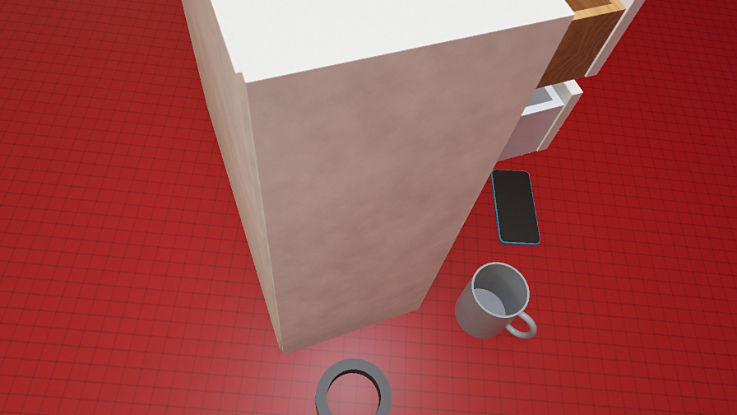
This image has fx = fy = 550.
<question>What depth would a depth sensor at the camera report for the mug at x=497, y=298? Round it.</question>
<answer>approximately 35 inches</answer>
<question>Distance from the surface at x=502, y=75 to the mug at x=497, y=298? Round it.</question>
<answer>approximately 22 inches</answer>
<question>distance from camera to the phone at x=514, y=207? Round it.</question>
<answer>approximately 38 inches</answer>
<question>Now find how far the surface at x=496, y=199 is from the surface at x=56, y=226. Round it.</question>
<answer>approximately 29 inches</answer>
